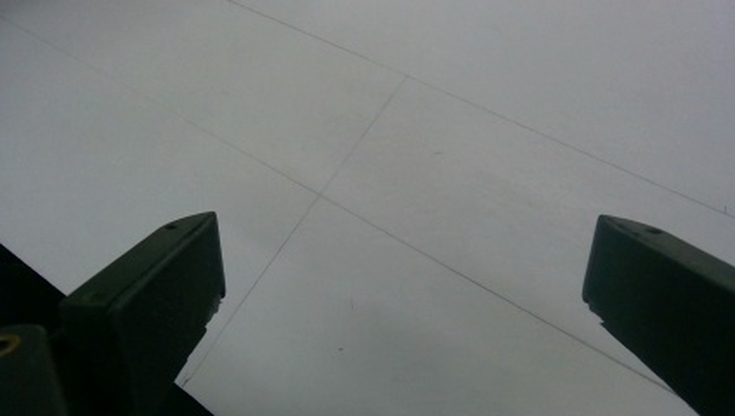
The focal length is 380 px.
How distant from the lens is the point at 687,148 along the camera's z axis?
199 mm

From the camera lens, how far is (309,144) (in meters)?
0.212

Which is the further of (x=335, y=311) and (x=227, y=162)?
(x=227, y=162)

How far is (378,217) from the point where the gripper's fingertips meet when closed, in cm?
8.1

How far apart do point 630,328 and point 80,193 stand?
0.252m

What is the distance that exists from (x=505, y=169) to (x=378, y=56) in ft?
0.345

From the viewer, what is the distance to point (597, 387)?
158 mm

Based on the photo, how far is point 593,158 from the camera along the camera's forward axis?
0.200 metres

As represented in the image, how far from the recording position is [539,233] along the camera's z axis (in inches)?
7.30

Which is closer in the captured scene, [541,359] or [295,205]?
[541,359]

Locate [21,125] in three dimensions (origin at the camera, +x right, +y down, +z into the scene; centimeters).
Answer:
(-21.0, -5.0, 22.8)

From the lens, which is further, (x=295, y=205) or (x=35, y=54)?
(x=35, y=54)

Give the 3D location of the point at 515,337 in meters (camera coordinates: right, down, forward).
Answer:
(0.066, 0.058, 0.168)

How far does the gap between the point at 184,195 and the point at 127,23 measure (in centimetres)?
14.8

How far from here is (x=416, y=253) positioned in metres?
0.185

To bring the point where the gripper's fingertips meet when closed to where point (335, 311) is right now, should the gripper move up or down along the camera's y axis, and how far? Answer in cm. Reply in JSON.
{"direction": "down", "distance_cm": 4.2}

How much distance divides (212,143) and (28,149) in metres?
0.111

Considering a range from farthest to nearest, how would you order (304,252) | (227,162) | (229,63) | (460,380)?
(229,63) → (227,162) → (304,252) → (460,380)

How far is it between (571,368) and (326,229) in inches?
5.00

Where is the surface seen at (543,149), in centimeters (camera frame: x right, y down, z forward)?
(9.6, -3.1, 20.3)

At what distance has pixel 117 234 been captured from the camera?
197 millimetres

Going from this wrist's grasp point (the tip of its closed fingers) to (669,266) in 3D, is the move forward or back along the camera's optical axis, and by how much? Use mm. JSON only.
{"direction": "back", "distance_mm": 43}

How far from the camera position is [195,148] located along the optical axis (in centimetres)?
21.5

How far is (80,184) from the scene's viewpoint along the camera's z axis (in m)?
0.210

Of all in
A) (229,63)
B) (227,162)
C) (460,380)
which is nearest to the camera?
(460,380)

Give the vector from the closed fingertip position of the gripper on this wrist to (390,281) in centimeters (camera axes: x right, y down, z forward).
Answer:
(0.3, 2.9, 6.8)
